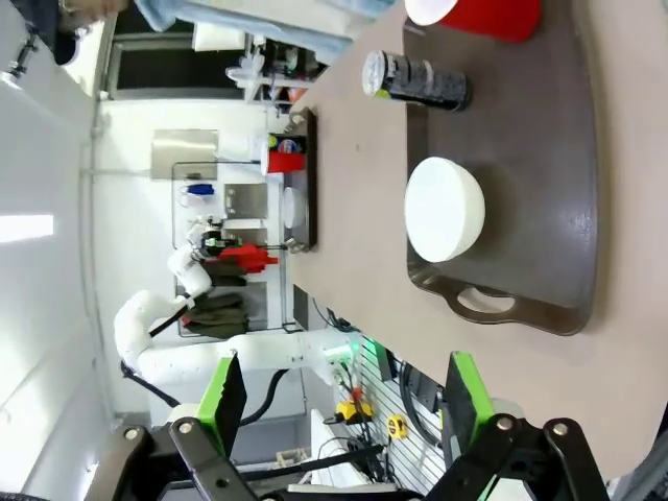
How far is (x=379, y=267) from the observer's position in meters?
0.653

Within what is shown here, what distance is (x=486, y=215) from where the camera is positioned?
386mm

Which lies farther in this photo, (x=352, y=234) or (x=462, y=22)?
(x=352, y=234)

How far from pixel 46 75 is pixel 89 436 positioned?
11.703ft

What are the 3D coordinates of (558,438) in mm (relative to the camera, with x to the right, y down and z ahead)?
(63, 50, 84)

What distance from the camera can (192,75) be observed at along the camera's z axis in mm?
4250

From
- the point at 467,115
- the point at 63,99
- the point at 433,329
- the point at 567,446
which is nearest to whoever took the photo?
the point at 567,446

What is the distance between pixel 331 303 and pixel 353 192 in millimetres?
287

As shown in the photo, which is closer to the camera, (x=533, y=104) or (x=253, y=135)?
(x=533, y=104)

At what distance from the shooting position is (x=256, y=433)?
14.600ft

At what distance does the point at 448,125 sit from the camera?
43.9cm

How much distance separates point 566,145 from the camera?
0.905 ft

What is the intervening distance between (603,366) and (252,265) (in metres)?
4.324

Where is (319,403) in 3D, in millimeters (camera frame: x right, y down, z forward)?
(-174, 1674, 4147)

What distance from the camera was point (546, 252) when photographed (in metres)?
0.310

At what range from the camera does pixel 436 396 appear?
2.330ft

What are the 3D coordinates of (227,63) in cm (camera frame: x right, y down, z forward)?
(-142.1, -257.1, 437.9)

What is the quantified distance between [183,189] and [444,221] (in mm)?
4388

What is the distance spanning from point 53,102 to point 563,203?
3.950m

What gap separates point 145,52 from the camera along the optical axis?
4016 mm

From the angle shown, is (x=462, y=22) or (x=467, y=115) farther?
(x=467, y=115)

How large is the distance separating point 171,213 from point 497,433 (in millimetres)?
4636

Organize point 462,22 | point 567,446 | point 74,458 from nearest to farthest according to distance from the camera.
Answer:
point 567,446, point 462,22, point 74,458
